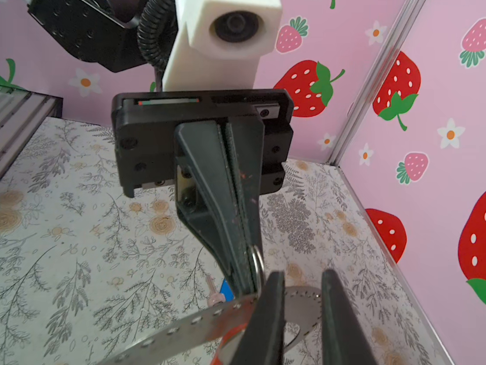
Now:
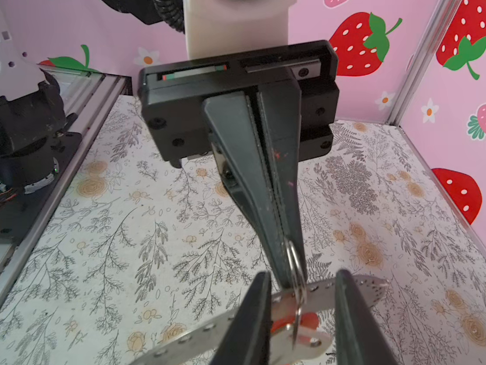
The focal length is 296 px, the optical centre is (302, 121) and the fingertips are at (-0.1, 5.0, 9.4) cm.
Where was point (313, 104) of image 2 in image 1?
[270, 142]
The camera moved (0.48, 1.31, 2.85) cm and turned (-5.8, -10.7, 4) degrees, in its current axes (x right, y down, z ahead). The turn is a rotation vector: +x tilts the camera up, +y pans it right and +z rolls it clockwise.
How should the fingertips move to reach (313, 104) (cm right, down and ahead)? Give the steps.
In image 1: (270, 142)
Lens distortion: small, but non-square pixels can throw off triangulation
Depth ≈ 17.2 cm
Right of the camera = (x - centre x) · depth / focal length = (313 - 302) · 17.2 / 296 = 0.6 cm
Down from the camera = (y - centre y) · depth / focal length = (104 - 121) · 17.2 / 296 = -1.0 cm
Offset = (right, down, depth) - fingertips = (0.6, -1.0, 17.2) - (-0.1, 5.0, 9.4) = (0.7, -6.0, 7.8) cm
Between the fingers? no
